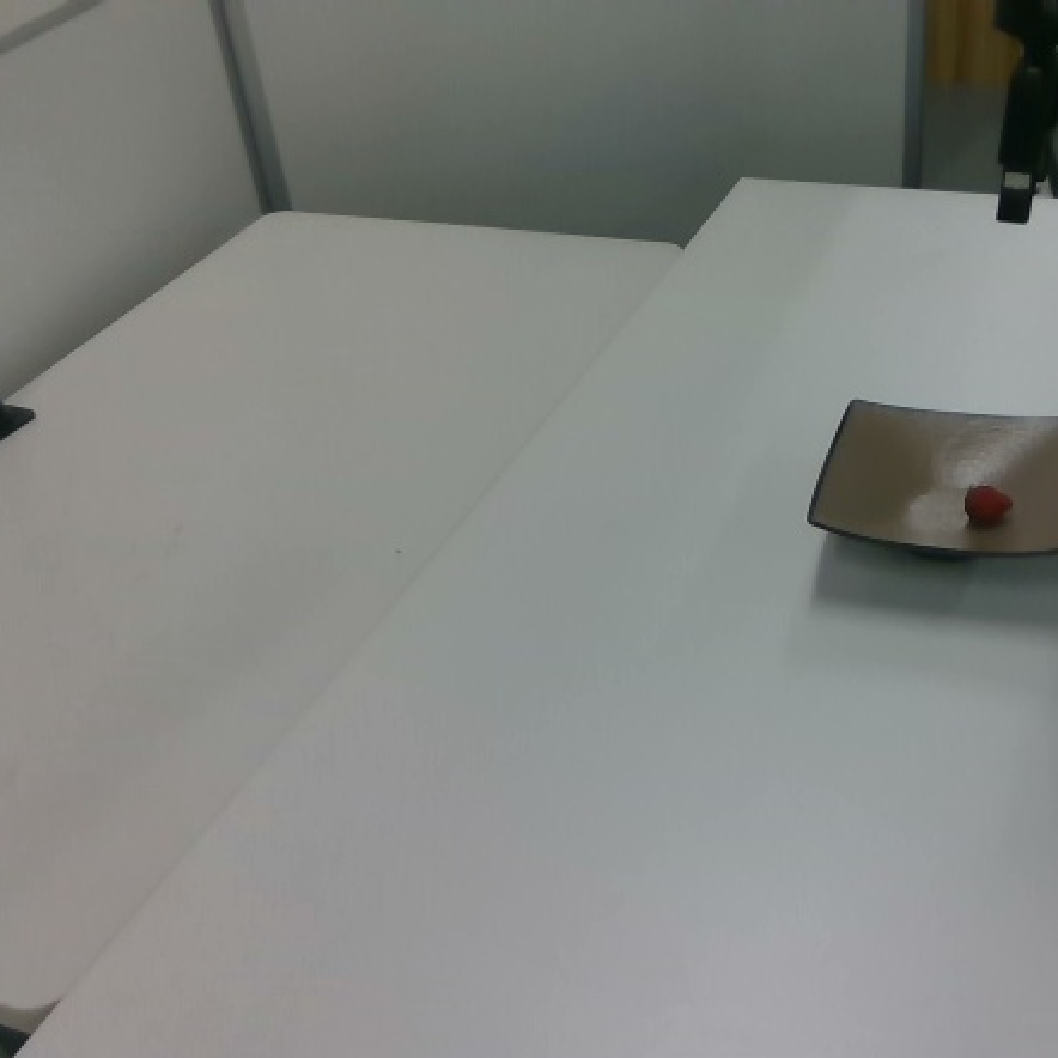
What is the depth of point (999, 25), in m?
0.950
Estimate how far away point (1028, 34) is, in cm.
93.5
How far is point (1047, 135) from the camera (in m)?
0.958
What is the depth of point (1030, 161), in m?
0.938
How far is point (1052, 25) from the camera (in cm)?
92.6
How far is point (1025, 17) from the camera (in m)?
0.931
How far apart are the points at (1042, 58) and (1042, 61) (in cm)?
0.1
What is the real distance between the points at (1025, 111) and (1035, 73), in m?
0.023
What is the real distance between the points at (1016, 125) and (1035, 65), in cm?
4.6
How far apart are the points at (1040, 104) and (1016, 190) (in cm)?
6.3
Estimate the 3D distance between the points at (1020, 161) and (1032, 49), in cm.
7.2
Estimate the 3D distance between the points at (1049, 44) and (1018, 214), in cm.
10.8
